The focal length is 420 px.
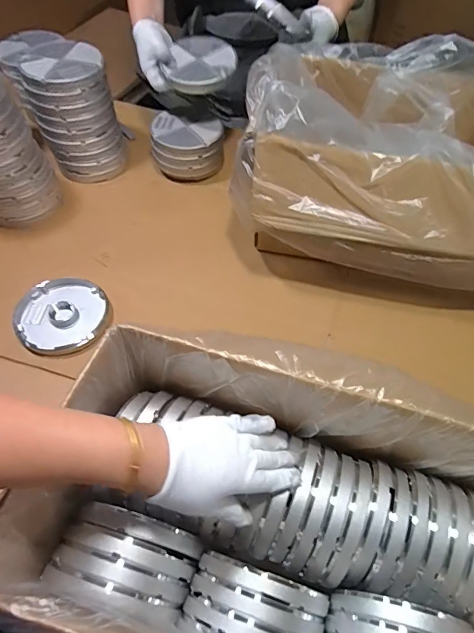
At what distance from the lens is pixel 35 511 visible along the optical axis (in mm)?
373

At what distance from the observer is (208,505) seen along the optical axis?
0.359 m

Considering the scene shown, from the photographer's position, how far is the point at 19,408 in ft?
1.020

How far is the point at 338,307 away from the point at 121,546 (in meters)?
0.486

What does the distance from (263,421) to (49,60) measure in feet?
2.400

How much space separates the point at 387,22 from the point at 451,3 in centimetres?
24.6

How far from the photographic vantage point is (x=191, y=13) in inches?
37.93

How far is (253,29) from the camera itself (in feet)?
2.940

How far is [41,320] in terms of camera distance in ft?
2.236

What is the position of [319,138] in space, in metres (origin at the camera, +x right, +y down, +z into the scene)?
(0.111, -0.226, 0.568)

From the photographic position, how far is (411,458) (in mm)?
414

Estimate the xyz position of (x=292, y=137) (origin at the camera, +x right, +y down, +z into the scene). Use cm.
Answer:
(7.7, -22.8, 57.6)

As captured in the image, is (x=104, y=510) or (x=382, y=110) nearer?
(x=104, y=510)

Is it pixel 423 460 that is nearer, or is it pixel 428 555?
pixel 428 555

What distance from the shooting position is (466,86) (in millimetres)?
674

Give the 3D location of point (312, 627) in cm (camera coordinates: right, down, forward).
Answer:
(6.9, 28.9, 34.5)

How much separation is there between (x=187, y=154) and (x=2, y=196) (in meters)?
0.316

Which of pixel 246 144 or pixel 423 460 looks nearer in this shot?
pixel 423 460

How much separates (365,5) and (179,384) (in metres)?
1.748

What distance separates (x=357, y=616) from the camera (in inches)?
13.48

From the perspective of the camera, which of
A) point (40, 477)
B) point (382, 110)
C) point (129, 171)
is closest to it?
point (40, 477)

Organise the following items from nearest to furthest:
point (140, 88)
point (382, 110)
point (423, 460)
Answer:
point (423, 460)
point (382, 110)
point (140, 88)

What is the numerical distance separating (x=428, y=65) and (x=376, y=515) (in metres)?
0.665
